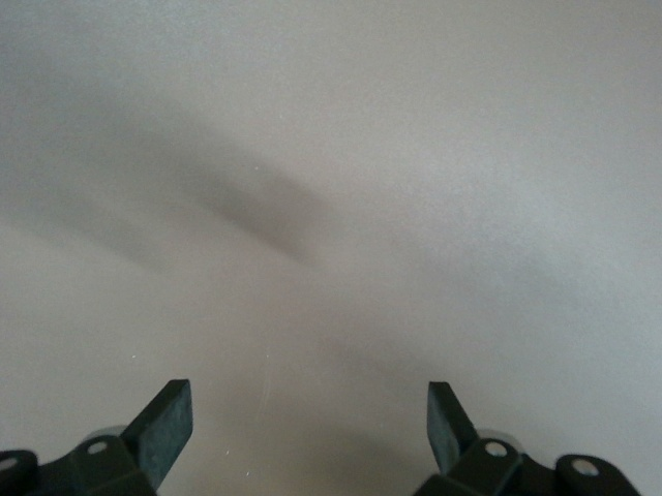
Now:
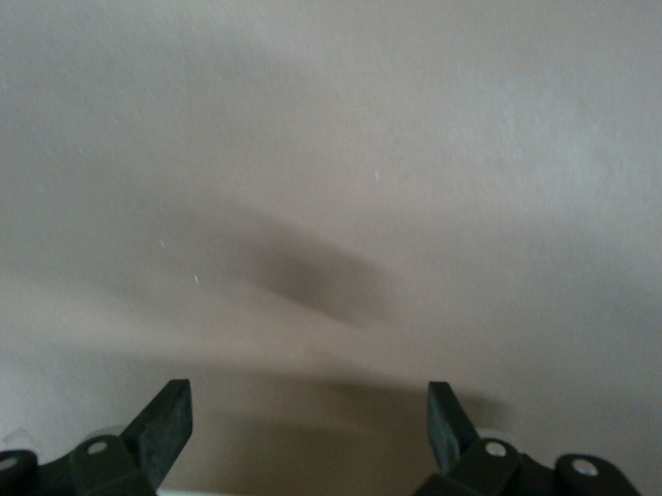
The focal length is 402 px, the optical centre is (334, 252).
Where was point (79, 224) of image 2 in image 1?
hidden
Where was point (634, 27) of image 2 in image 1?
[538, 366]
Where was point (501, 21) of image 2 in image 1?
[468, 356]
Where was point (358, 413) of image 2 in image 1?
out of view
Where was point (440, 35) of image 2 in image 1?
[432, 359]
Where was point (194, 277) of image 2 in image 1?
[247, 471]
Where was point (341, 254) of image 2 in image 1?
[351, 464]
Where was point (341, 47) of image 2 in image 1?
[372, 359]
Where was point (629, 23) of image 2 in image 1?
[536, 364]
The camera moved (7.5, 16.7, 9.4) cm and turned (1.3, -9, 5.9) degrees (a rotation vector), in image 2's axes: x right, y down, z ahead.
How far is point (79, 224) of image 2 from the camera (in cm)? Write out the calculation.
Same point in image 1: hidden, so can't triangulate
Depth by eye ~ 20.8 cm
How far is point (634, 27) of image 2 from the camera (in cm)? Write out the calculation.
Same point in image 1: (538, 366)
Lens distortion: small
Without the rotation = (538, 366) rotated by (-1.3, 9, -5.9) degrees = (640, 361)
Parallax in y = 361 - 27 = 334 px
Pixels from centre = 361 - 252 = 109 px
Depth = (focal length * move down - pixels from centre * move ahead) / parallax = (402 * 16.7 - 109 * 9.4) / 334 = (6713.4 - 1024.6) / 334 = 5688.8 / 334 = 17.0 cm
